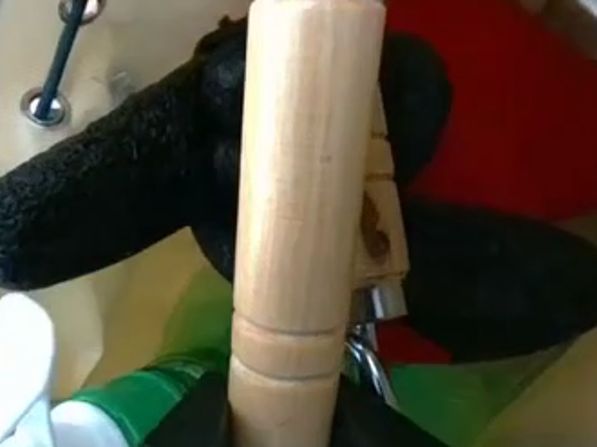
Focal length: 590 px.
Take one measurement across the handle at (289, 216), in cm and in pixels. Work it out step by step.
Physical size: about 1.7 cm
Edges: (239, 212), (358, 223)
Apparent size = sqrt((358 - 239)^2 + (223 - 212)^2) = 120 px
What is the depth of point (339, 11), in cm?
7.0
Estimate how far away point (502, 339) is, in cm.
12.3
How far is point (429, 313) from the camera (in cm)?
11.8
